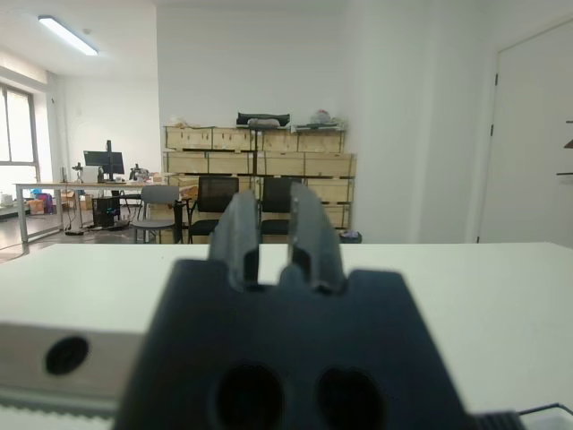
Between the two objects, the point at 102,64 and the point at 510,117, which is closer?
the point at 510,117

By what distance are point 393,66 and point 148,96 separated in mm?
3576

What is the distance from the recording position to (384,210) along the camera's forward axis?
2.560m

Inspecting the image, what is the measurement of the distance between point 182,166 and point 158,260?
2.294 meters

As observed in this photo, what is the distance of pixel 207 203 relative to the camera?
2517 millimetres

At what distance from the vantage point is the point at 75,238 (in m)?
3.000

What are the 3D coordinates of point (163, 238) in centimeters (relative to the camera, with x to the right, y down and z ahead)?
(-95.8, 20.2, 235.6)

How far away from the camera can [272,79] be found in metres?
2.766

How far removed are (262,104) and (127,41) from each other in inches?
84.35

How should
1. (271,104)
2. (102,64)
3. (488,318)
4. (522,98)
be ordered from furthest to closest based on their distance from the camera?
(102,64), (271,104), (522,98), (488,318)

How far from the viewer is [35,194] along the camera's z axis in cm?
358.5

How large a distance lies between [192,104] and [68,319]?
9.230 feet

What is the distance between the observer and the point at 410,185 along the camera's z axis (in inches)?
98.60

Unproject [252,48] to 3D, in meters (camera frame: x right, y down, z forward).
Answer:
(-0.184, -1.721, 2.715)

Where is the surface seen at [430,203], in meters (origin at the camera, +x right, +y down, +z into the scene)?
(1.494, -0.116, 2.476)

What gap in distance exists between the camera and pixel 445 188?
2443 millimetres

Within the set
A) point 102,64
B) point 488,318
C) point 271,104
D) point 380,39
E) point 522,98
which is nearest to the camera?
point 488,318

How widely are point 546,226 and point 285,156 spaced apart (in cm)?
212.5

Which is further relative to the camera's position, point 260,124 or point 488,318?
point 260,124

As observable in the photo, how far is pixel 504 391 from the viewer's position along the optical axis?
8.79 inches

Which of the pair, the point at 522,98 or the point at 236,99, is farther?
the point at 236,99

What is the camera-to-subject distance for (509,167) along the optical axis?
206.1 centimetres

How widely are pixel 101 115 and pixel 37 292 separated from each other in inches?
187.91
